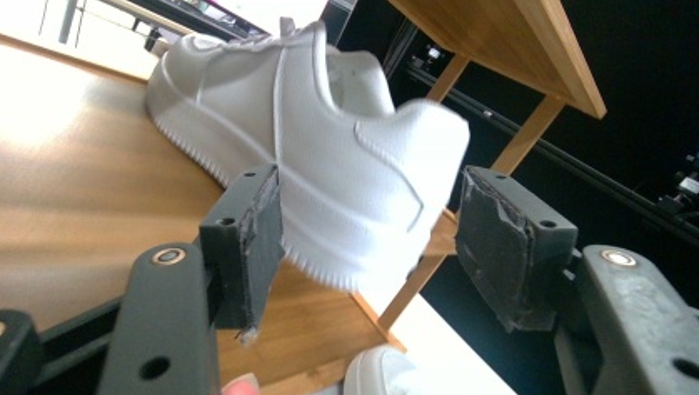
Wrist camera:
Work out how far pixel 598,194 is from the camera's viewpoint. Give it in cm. about 106.5 centimeters
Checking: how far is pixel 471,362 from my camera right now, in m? about 0.556 meters
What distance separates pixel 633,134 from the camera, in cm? about 102.4 centimeters
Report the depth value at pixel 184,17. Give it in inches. about 39.3 inches
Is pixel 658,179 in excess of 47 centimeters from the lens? yes
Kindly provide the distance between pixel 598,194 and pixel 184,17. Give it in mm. about 1292 millimeters
